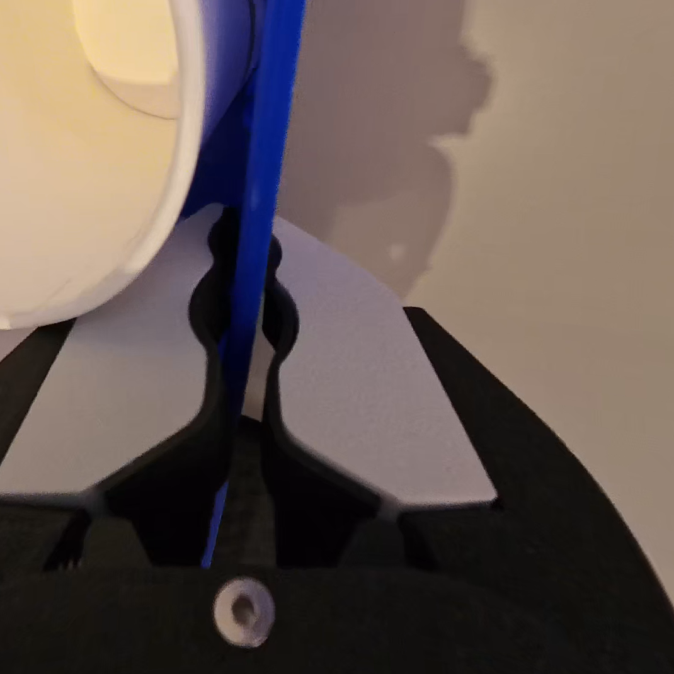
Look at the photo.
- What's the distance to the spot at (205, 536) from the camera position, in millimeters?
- 136mm
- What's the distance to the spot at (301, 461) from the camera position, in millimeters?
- 71mm
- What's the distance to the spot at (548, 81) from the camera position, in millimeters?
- 155mm
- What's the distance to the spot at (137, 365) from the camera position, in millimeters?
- 78mm
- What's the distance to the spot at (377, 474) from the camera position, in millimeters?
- 71mm
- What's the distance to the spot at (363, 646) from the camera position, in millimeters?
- 53mm
